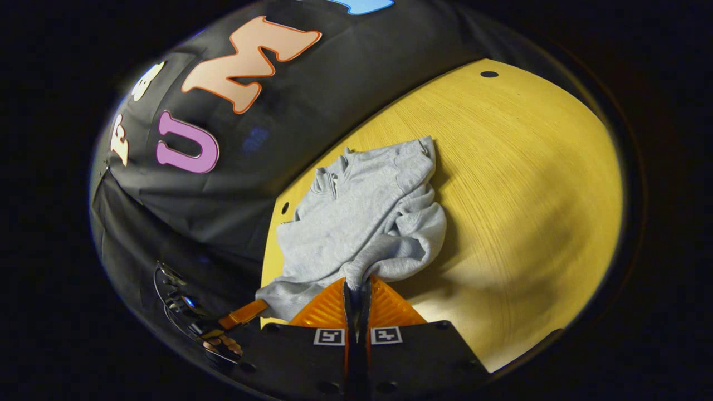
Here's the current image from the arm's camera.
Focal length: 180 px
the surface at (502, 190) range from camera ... 7 inches.
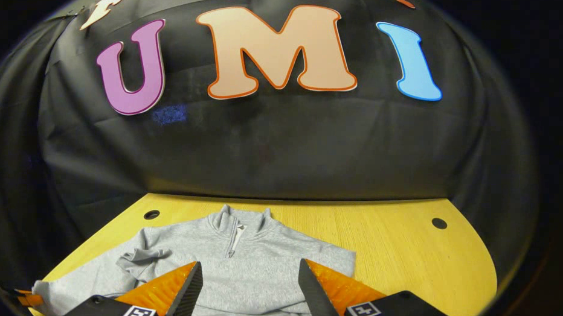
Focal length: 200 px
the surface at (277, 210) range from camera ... 20 inches.
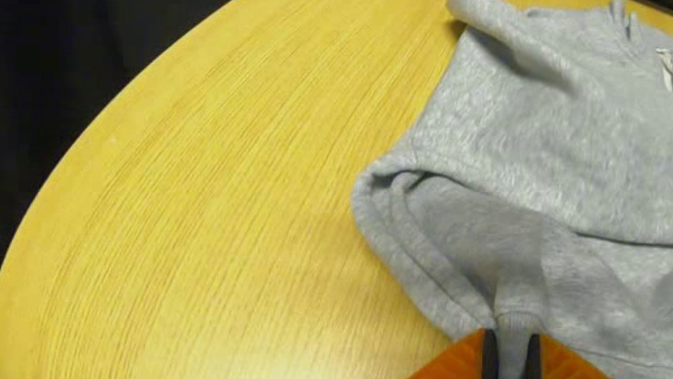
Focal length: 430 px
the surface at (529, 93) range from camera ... 9 inches.
